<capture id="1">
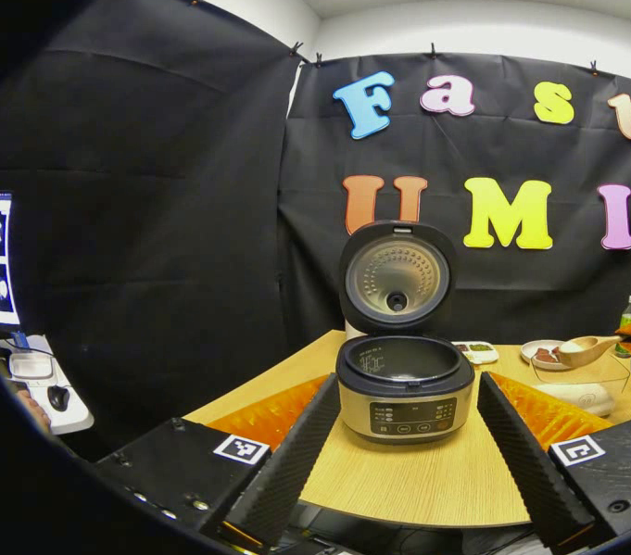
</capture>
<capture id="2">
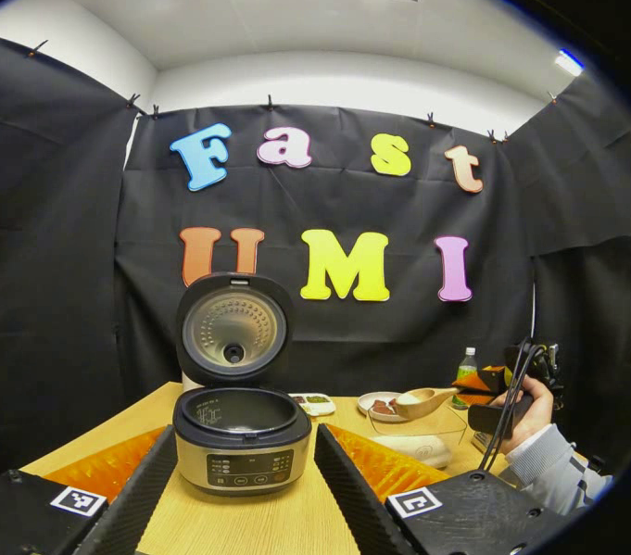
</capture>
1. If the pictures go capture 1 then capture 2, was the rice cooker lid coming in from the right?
Yes
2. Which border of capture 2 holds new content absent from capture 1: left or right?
Right
